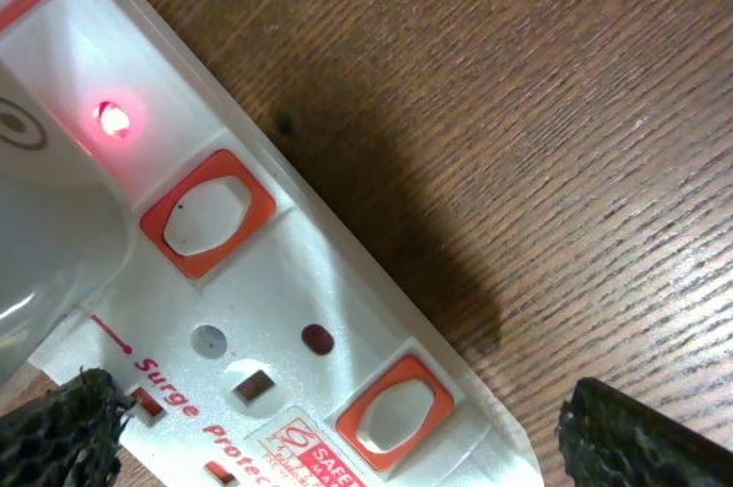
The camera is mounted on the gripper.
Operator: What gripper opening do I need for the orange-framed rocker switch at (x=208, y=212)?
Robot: 0.9 inches
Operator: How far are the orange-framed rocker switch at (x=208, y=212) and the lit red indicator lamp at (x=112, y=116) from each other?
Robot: 0.9 inches
